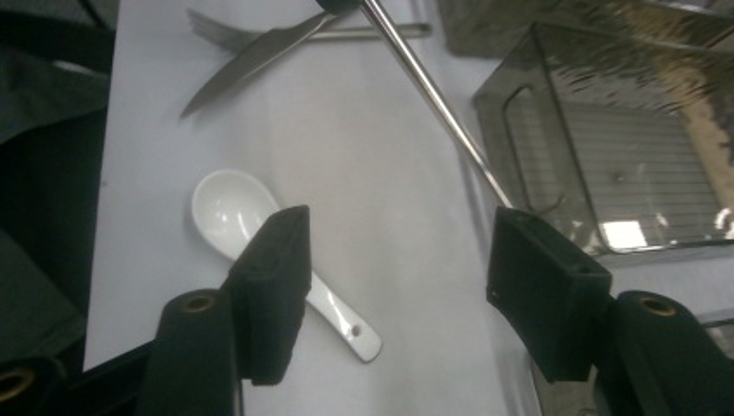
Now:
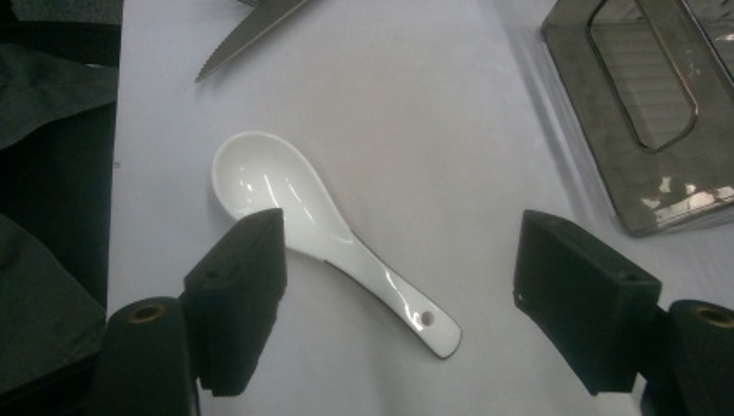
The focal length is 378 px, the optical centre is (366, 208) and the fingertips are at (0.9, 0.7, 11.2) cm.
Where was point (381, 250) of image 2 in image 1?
[326, 275]
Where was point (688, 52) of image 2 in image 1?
[558, 147]
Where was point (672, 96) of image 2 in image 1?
[551, 175]
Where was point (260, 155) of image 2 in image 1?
[235, 191]
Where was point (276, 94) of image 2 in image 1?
[250, 134]
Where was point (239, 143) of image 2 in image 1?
[218, 179]
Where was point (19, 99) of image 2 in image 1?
[2, 104]
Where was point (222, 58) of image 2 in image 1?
[210, 96]
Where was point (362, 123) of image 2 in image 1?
[323, 168]
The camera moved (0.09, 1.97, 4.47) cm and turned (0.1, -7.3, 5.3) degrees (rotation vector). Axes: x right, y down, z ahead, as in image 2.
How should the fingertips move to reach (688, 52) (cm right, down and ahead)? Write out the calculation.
Same point in image 1: (558, 147)
Lens distortion: small
With the camera's turn undone = (558, 147) rotated by (-0.1, 7.3, -5.3) degrees = (616, 122)
Shift in x = 616 − 688 = -72 px
Pixels from centre = 616 − 366 = 250 px
Depth = (focal length × move right − pixels from centre × move ahead) ÷ shift = (378 × 0.09 − 250 × 4.47) ÷ (-72) = (34.02 − 1117.5) ÷ (-72) = -1083.48 ÷ (-72) = 15.0 cm
Right of the camera ≈ 12.9 cm
Down from the camera ≈ -6.3 cm
Offset = (right, down, depth) − fingertips = (12.9, -6.3, 15.0) − (0.9, 0.7, 11.2) = (12.0, -7.0, 3.8) cm
Between the fingers? no
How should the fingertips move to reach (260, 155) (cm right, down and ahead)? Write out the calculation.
Same point in image 1: (235, 191)
Lens distortion: small
With the camera's turn undone = (235, 191) rotated by (-0.1, 7.3, -5.3) degrees = (286, 202)
Shift in y = 202 − 155 = 47 px
Pixels from centre = 202 − 208 = -6 px
Depth = (focal length × move down − pixels from centre × move ahead) ÷ shift = (378 × 1.97 − (-6) × 4.47) ÷ 47 = (744.66 − (-26.82)) ÷ 47 = 771.48 ÷ 47 = 16.4 cm
Right of the camera = (x − centre x) × depth ÷ focal length = (260 − 366) × 16.4 ÷ 378 = -4.6 cm
Down from the camera = (y − centre y) × depth ÷ focal length = (155 − 208) × 16.4 ÷ 378 = -2.3 cm
Offset = (right, down, depth) − fingertips = (-4.6, -2.3, 16.4) − (0.9, 0.7, 11.2) = (-5.5, -3.0, 5.2) cm
Between the fingers? no
